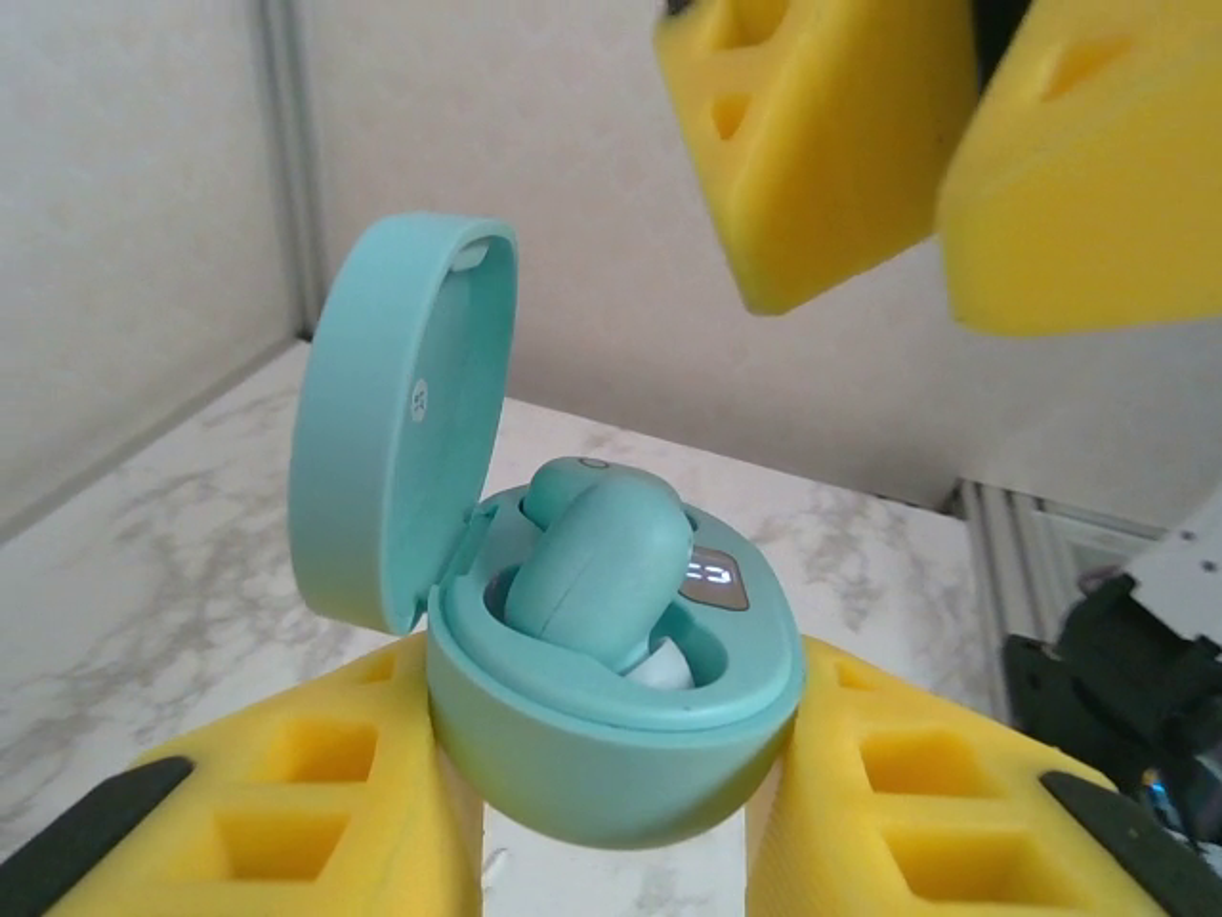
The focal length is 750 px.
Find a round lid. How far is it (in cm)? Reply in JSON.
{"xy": [409, 354], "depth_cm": 5.4}
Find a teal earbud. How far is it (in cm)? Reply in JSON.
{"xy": [604, 572], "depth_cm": 6.9}
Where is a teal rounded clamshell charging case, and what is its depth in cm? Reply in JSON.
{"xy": [592, 755], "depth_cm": 6.0}
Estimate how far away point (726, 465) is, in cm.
71.5
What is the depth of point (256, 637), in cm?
49.2
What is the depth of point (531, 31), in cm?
63.6
